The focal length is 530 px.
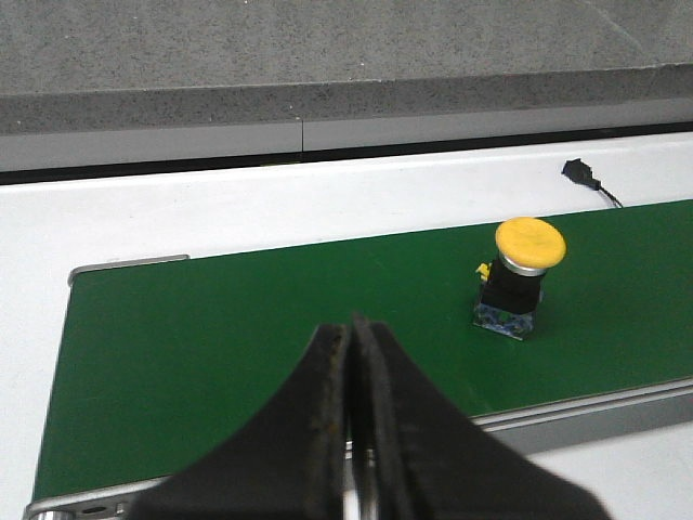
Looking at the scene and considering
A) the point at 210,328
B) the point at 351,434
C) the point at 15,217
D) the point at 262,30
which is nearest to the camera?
the point at 351,434

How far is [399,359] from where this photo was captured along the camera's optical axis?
99mm

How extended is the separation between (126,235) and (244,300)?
188 mm

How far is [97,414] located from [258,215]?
0.251m

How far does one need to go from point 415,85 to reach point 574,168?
0.195 meters

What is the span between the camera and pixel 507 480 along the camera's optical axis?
0.061m

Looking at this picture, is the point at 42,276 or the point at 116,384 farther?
the point at 42,276

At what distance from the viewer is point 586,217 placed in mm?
425

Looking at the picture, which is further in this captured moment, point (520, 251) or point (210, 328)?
point (210, 328)

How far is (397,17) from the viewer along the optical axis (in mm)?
611

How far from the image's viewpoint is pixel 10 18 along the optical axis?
55.9 centimetres

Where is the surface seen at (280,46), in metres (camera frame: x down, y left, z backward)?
(-0.195, 0.068, -0.547)

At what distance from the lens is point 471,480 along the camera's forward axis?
61 mm

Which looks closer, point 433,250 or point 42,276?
point 433,250

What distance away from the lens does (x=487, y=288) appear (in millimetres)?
327

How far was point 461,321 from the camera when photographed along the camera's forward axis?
347 millimetres

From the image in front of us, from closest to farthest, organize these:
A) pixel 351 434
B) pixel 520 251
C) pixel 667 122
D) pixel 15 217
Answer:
pixel 351 434 → pixel 520 251 → pixel 15 217 → pixel 667 122

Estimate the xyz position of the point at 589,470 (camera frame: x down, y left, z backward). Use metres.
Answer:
(0.152, -0.157, -0.348)

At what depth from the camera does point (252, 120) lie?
51.9 centimetres

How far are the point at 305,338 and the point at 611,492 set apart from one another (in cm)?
21.6

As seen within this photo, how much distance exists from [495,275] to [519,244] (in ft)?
0.094

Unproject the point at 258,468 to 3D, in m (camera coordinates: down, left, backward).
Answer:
(0.027, 0.010, -0.062)

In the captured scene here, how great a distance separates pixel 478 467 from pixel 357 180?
0.496m
